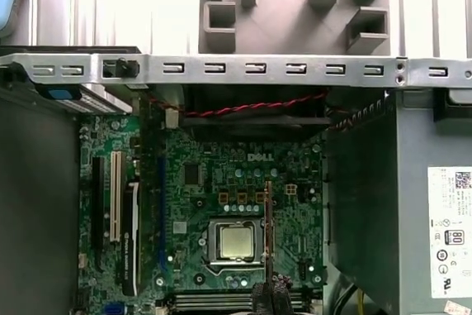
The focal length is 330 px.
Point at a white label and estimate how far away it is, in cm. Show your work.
Location: (462, 192)
Edges: (461, 167), (466, 297)
Span in pixels = sqrt((466 - 461)^2 + (297 - 167)^2) = 130 px
Actual span: about 7.8 cm
Depth = focal length * actual span / span in pixels = 330 * 7.8 / 130 = 19.8 cm
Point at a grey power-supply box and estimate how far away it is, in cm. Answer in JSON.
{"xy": [422, 167], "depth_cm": 19.5}
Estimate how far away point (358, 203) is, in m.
0.259
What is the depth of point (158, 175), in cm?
30.8
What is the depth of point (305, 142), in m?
0.336
